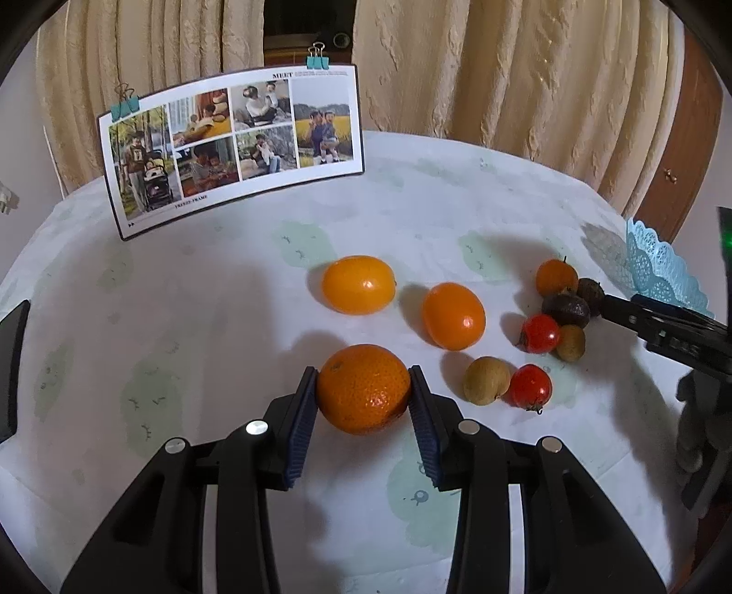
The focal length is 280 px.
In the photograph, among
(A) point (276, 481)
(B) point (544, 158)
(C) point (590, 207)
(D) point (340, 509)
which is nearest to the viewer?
(A) point (276, 481)

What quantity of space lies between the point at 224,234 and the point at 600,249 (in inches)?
17.95

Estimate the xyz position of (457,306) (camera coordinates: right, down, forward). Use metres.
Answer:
(0.051, 0.005, 0.153)

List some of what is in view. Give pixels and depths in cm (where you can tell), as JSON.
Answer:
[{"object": "photo board", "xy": [232, 150], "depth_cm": 23.8}, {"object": "small orange fruit", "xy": [556, 277], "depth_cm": 18.9}, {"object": "curtains", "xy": [503, 68]}, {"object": "tan fruit", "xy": [486, 381], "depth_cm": 13.1}, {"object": "bench", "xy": [227, 320], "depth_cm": 16.5}, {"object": "dark fruit", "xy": [565, 310], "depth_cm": 16.3}]

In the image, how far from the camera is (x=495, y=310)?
0.194 meters

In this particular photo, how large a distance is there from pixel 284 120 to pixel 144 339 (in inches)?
9.73

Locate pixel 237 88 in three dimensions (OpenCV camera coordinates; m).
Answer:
(-0.129, -0.211, 0.206)

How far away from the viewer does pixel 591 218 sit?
14.06 inches

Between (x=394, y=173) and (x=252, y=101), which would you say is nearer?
(x=252, y=101)

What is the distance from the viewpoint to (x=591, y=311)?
0.192 meters

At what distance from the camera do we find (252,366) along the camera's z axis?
14.7cm

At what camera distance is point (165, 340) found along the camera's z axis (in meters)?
0.149

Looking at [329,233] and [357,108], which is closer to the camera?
[329,233]

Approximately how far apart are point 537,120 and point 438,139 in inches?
15.94

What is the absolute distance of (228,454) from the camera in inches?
2.37

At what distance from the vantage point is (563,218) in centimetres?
32.5

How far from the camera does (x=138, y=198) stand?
204mm

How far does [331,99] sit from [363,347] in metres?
0.286
